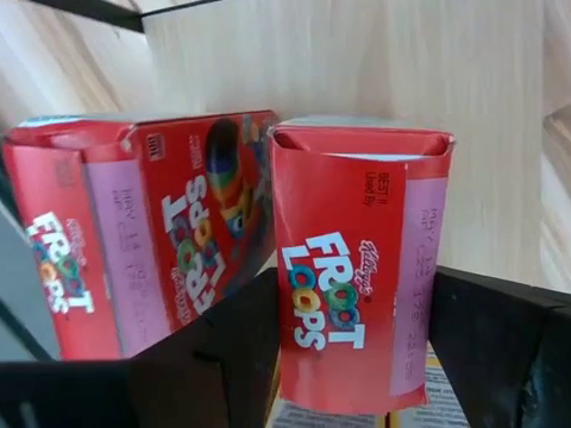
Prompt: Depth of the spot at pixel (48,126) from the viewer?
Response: 10.4cm

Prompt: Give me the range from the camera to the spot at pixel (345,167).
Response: 7.8cm

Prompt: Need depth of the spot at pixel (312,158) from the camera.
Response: 8.0cm

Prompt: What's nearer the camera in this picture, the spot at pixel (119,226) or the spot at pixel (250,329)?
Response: the spot at pixel (250,329)

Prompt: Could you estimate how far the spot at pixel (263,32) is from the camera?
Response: 19.6cm

